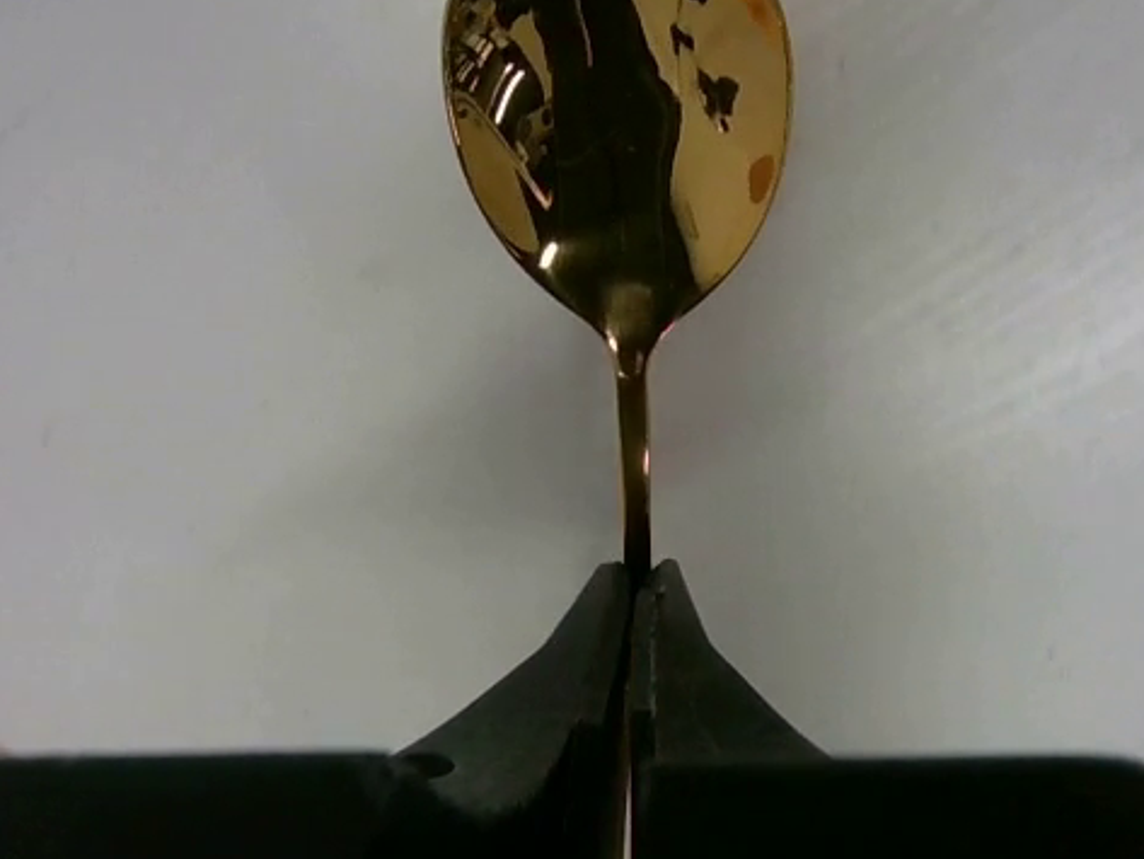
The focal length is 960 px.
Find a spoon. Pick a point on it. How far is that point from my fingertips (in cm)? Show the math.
Where the fingertips would meet: pixel (641, 578), depth: about 14.9 cm
Spoon: pixel (617, 66), depth: about 11.0 cm
Forward = object depth - fingertip depth = 11.0 - 14.9 = -3.9 cm
Right of the fingertips: about -0.1 cm
Down from the fingertips: about -6.4 cm
Straight-line distance = sqrt(forward^2 + right^2 + down^2) = sqrt((-3.9)^2 + (-0.1)^2 + (-6.4)^2) = 7.5 cm
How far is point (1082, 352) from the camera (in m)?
0.156
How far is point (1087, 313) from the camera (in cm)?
15.2
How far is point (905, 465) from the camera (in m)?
0.167
